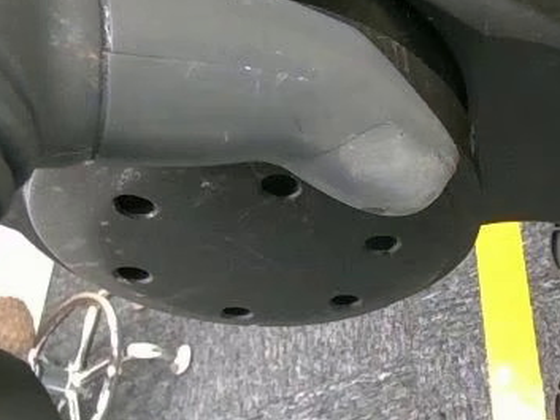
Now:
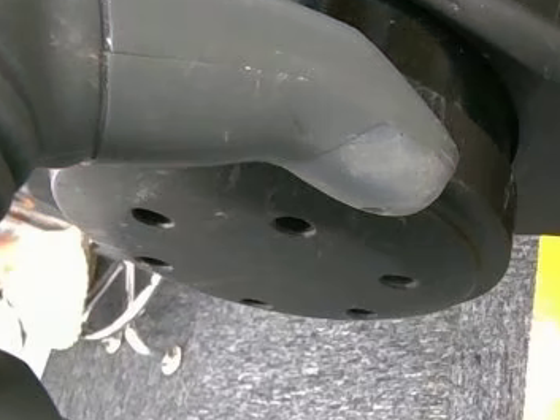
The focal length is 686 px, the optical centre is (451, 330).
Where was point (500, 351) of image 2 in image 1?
[463, 404]
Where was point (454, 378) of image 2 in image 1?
out of view
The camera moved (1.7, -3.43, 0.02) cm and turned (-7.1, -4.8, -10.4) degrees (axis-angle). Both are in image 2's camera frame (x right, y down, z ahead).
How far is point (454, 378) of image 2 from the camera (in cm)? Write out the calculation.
Same point in image 1: out of view, so can't triangulate
Depth ≈ 92.0 cm
